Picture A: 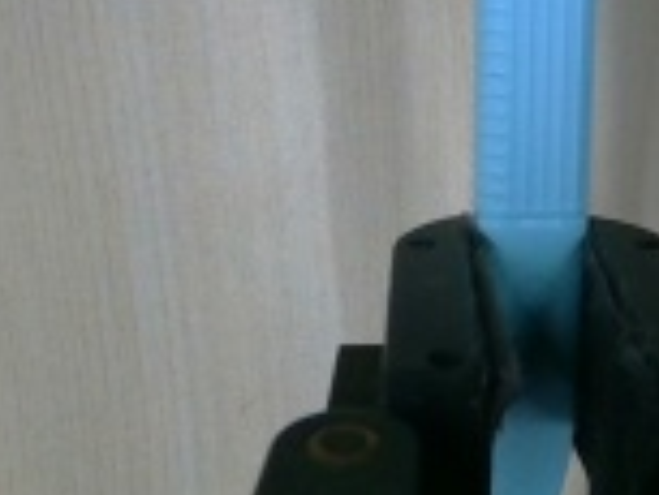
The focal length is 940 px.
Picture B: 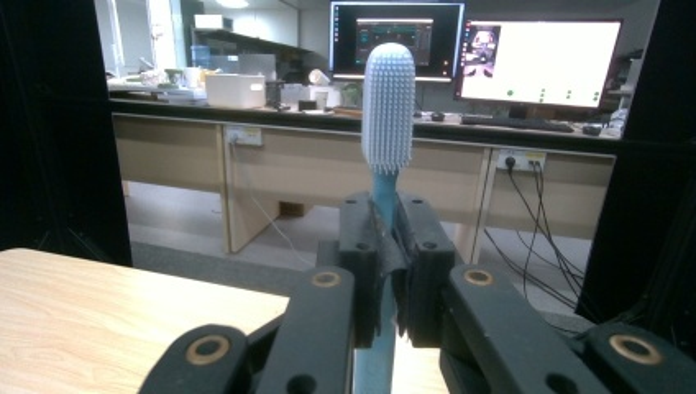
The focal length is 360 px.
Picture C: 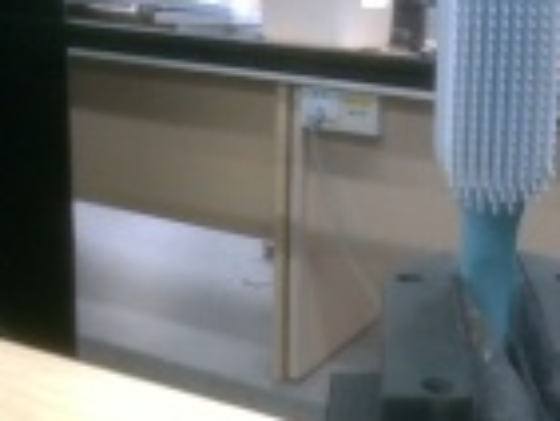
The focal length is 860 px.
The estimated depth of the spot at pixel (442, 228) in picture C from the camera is 164.4 cm.
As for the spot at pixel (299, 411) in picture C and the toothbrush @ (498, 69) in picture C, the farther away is the spot at pixel (299, 411) in picture C.
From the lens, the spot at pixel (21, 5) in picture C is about 139.1 cm away.
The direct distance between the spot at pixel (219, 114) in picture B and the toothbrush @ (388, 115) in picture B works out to 110.4 cm.
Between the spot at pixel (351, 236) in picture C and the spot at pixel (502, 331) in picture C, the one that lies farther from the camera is the spot at pixel (351, 236) in picture C.
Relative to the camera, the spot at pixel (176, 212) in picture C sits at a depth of 193.5 cm.
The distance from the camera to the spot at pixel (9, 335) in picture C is 159.9 cm.
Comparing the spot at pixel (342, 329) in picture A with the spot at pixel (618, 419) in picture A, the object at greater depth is the spot at pixel (342, 329) in picture A.
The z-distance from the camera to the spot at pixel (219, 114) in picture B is 109.0 cm.
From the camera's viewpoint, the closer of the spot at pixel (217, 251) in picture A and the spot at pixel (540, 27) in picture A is the spot at pixel (540, 27) in picture A.
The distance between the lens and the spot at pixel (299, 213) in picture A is 15.8 cm.
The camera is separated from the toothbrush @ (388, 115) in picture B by 8.9 cm.
